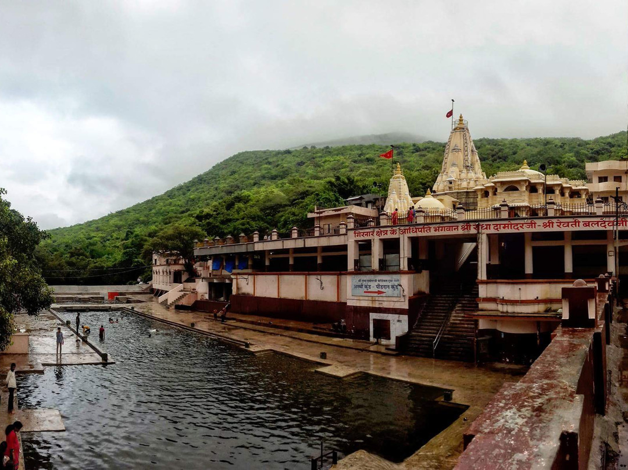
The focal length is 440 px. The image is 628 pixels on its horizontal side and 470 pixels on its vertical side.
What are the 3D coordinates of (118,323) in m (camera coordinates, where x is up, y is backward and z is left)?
(-7.80, -38.53, 17.21)

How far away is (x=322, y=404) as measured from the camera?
1580cm

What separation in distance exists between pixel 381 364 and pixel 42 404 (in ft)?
46.3

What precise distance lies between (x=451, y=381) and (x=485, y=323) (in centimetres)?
488

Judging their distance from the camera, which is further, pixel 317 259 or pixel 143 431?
pixel 317 259

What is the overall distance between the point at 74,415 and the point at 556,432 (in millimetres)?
14792

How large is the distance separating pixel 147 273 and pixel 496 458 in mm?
75779

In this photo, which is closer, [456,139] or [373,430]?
[373,430]

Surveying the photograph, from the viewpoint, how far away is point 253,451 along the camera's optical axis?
1216 centimetres

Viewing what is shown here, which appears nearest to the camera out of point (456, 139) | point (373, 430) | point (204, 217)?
point (373, 430)

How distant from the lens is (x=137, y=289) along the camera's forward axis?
68.4 meters

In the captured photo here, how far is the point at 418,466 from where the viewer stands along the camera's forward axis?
1072 centimetres

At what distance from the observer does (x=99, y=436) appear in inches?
510

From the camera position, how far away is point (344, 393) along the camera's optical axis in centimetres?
1703

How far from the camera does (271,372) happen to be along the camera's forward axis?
2048cm

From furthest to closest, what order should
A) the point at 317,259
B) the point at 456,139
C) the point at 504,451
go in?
the point at 456,139 > the point at 317,259 > the point at 504,451

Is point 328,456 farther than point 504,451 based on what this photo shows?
Yes

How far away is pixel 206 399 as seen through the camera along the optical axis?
16656mm

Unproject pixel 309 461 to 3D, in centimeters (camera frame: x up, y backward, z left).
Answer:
(-594, -1149, 13)

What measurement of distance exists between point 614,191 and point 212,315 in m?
52.2

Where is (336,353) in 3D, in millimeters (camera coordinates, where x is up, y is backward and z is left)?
(-6441, -23844, -1219)

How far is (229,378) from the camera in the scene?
19484 mm

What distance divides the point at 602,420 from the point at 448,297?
16520 millimetres
